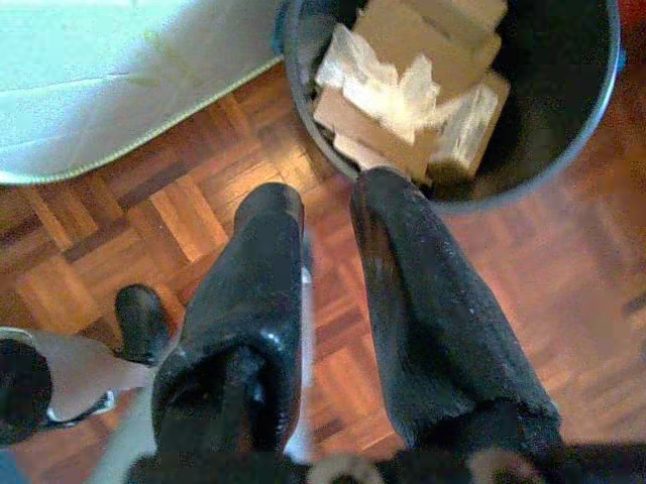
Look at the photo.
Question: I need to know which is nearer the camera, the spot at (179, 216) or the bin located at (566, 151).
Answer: The bin located at (566, 151) is nearer.

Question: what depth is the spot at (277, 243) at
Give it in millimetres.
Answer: About 68 mm.

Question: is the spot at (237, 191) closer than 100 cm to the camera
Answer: yes

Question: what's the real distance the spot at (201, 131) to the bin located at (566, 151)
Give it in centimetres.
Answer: 50.8 cm

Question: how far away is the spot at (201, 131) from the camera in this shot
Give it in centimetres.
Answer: Roughly 64.1 cm.

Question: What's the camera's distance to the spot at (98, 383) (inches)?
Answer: 17.0 in from the camera.

